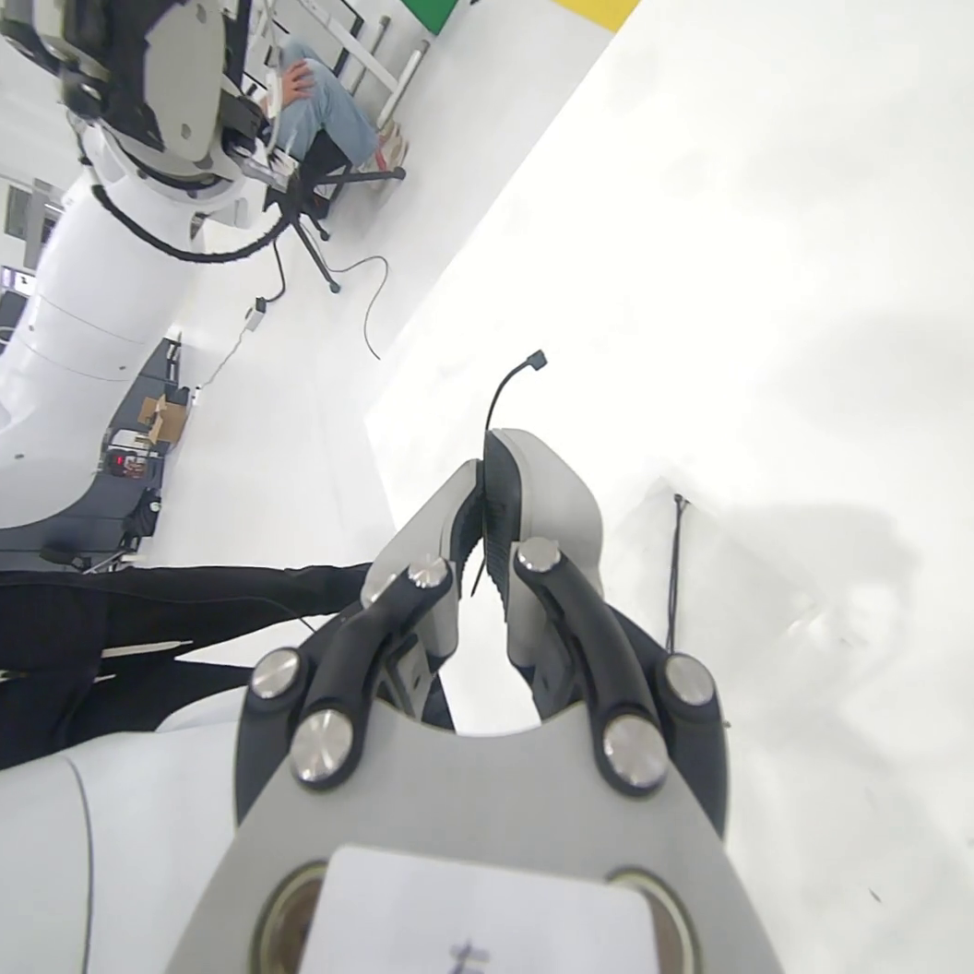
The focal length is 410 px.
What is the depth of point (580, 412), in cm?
32.1
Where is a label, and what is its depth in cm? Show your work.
Pixel: (391, 911)
Opposite edges: (316, 909), (648, 909)
Size in pixels = 648 − 316 = 332 px
Real size ≈ 3.5 cm
Depth = focal length × real size / size in pixels = 410 × 3.5 / 332 = 4.3 cm
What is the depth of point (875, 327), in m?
0.211
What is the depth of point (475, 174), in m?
1.627
